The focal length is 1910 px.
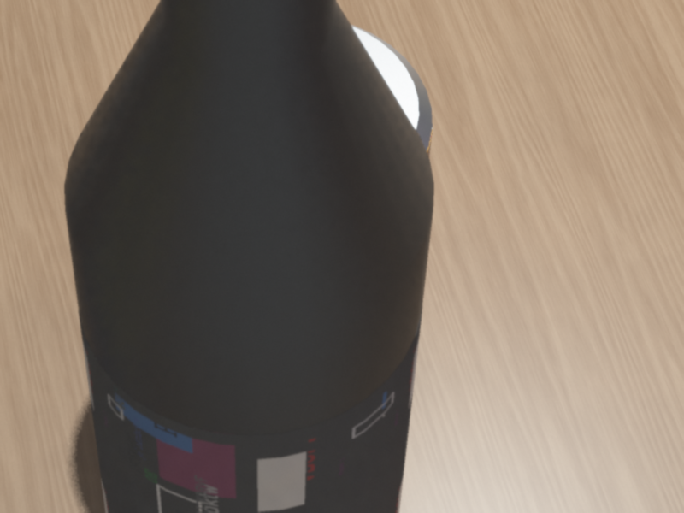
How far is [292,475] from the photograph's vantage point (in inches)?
16.34

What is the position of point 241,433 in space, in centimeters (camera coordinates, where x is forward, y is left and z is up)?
(39.8, 2.1, -3.7)

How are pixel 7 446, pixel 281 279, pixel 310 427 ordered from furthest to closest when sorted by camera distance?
1. pixel 7 446
2. pixel 310 427
3. pixel 281 279

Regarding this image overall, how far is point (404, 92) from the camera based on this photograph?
511mm

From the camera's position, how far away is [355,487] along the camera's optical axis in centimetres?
43.4

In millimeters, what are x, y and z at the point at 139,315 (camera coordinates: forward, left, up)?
(375, 40, -11)

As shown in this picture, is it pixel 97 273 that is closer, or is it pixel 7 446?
pixel 97 273

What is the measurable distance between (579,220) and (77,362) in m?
0.17

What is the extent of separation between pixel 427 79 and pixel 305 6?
329 mm

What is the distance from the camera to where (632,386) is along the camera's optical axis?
1.931 feet

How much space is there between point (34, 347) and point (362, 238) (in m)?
0.24

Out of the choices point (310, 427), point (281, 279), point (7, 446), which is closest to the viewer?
point (281, 279)

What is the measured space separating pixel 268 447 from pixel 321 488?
2.6 cm

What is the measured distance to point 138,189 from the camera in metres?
0.36

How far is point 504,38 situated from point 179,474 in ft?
0.98

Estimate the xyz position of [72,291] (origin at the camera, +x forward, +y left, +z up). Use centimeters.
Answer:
(60.3, 8.5, -1.1)

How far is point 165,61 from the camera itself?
0.35 metres

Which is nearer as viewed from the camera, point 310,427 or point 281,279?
point 281,279

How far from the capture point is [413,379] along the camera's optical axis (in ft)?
1.43

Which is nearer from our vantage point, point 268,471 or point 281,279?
point 281,279

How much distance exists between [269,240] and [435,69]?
31.4 cm

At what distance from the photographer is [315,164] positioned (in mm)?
355

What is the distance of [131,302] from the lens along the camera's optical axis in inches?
14.71
